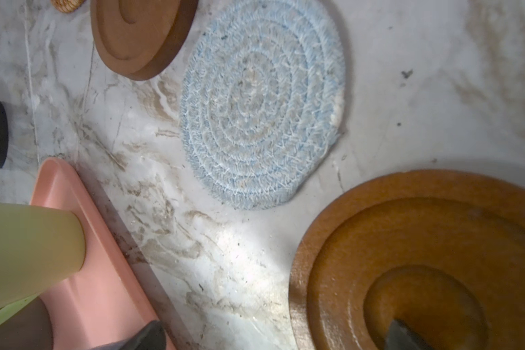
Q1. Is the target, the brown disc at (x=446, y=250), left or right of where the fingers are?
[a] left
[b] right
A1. b

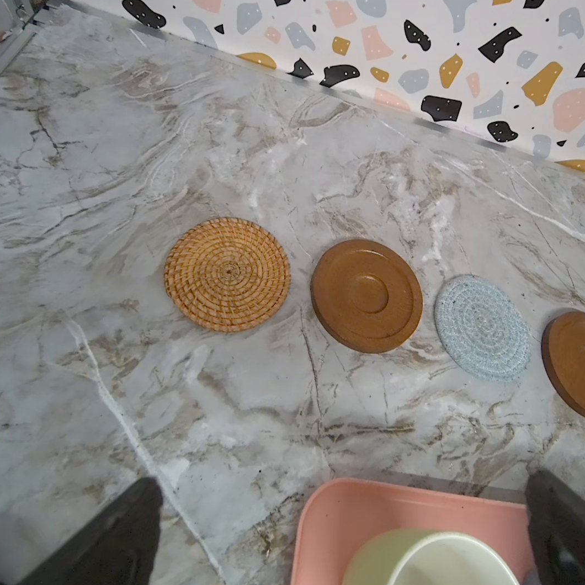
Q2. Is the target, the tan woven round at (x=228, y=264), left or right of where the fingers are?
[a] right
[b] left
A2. b

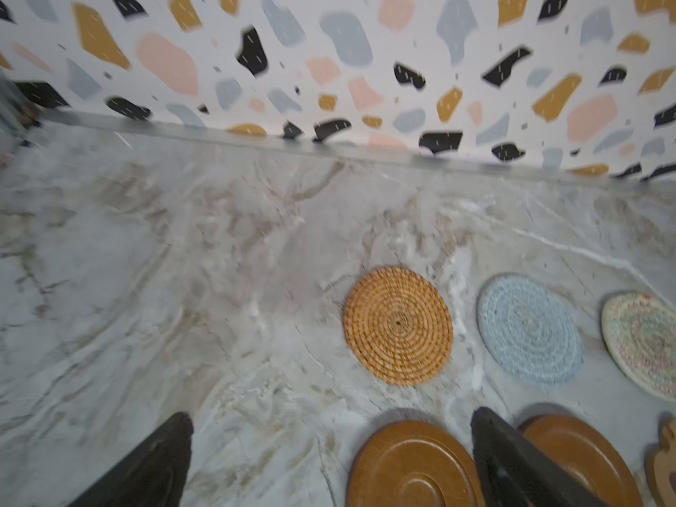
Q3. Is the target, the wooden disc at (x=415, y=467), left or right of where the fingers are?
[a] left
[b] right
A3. b

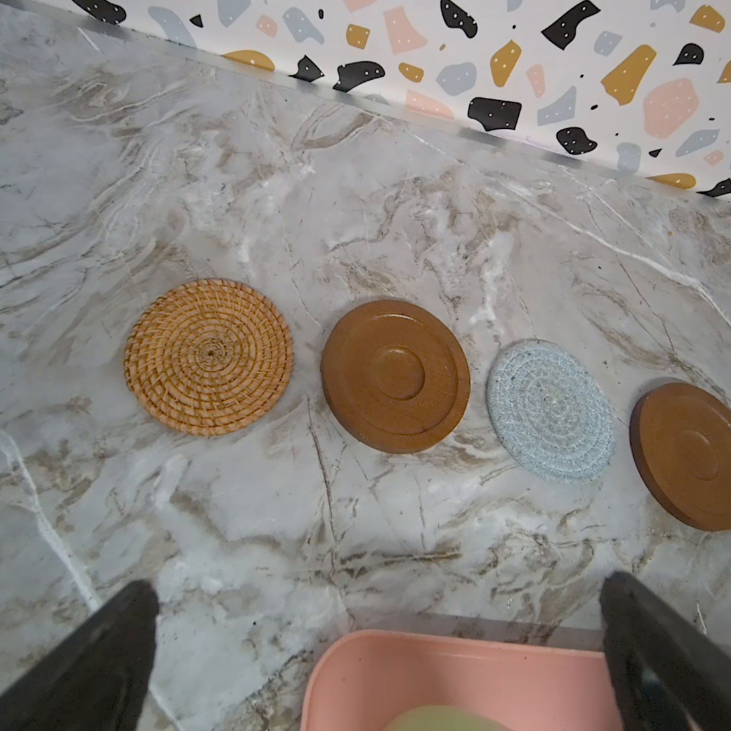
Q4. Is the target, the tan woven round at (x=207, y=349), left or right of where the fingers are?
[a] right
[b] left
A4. b

